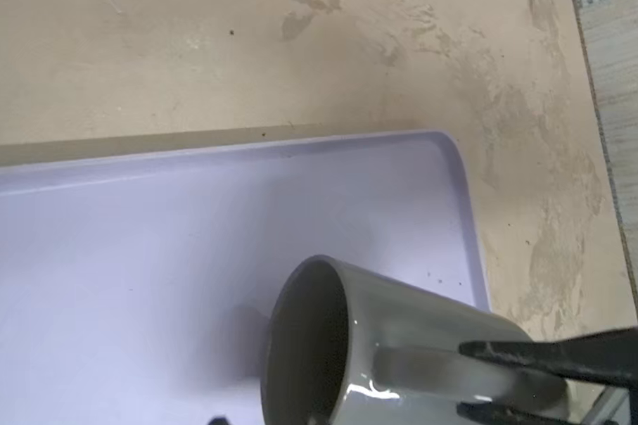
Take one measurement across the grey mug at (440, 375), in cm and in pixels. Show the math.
True span ≈ 13.3 cm
Opposite edges: (267, 350), (566, 394)
Span in pixels = √((566 - 267)² + (394 - 350)²) = 302 px
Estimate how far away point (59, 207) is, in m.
0.198
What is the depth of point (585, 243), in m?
0.543
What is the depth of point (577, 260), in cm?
51.9
